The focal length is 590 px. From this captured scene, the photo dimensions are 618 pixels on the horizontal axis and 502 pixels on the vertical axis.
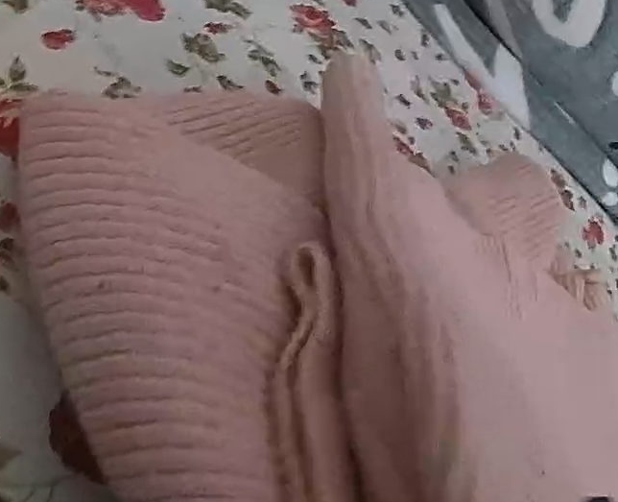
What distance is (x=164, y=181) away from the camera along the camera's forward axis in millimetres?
112

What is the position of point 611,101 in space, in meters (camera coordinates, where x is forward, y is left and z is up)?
(0.352, -0.196, 0.108)

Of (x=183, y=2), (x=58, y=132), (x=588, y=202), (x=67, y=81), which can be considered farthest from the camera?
(x=588, y=202)

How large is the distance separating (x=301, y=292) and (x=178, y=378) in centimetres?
3.3

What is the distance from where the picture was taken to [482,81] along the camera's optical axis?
1.101 ft

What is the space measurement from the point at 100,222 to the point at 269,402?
0.044 meters

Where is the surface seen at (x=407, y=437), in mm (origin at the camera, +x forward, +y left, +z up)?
(97, -17, -32)

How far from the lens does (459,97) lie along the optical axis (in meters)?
0.318

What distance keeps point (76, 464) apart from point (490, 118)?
0.305 metres

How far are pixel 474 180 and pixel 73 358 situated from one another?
19.6cm

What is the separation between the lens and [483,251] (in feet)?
0.688

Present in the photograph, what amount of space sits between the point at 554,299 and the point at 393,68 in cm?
13.2

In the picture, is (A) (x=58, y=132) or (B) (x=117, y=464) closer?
(B) (x=117, y=464)

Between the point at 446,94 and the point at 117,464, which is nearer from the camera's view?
the point at 117,464

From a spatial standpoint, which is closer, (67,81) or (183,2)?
(67,81)

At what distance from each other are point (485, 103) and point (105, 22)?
243 mm

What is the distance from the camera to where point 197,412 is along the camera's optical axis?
0.292 feet

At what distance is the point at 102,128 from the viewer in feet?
0.369

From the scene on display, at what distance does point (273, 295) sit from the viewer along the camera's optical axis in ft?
0.368

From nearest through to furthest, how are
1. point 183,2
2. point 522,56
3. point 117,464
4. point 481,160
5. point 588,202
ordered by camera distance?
point 117,464
point 183,2
point 481,160
point 522,56
point 588,202

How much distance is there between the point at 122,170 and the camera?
10.8 centimetres

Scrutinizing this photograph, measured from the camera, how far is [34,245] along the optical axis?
0.325ft

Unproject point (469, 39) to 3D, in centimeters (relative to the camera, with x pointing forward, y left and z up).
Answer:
(32.6, -8.9, 12.7)
